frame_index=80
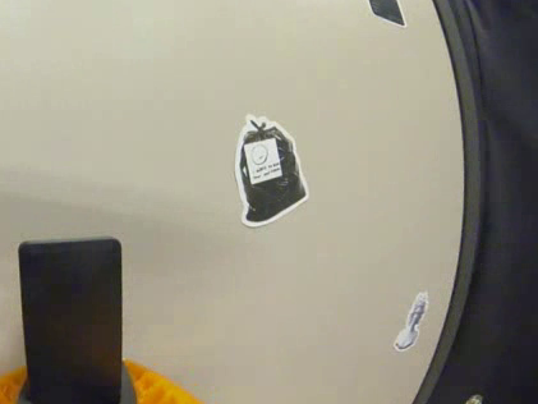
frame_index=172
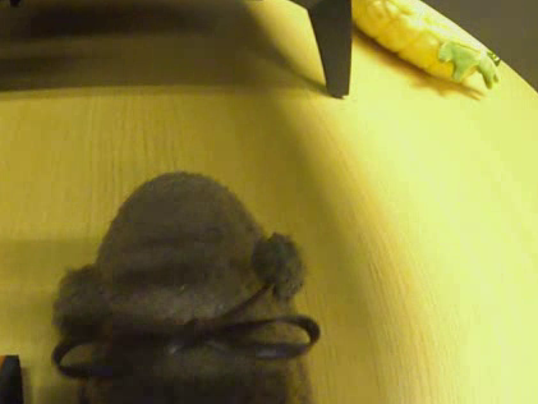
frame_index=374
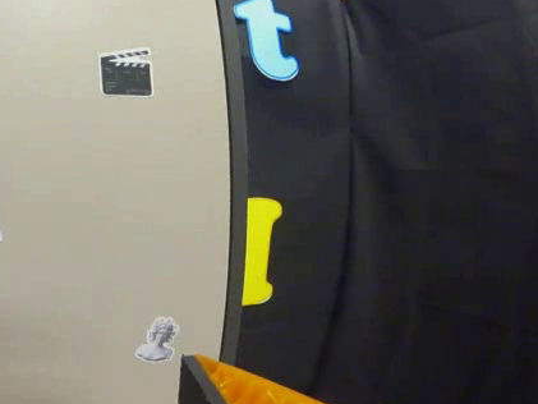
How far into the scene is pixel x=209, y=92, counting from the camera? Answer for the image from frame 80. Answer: 177mm
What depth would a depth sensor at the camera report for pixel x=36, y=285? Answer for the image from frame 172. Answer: 187mm
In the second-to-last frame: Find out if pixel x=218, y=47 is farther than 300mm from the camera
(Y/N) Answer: Y
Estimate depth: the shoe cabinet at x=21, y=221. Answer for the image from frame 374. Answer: 272mm
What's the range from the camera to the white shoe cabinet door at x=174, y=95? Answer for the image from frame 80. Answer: 169mm
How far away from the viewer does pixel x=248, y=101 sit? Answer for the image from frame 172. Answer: 316mm
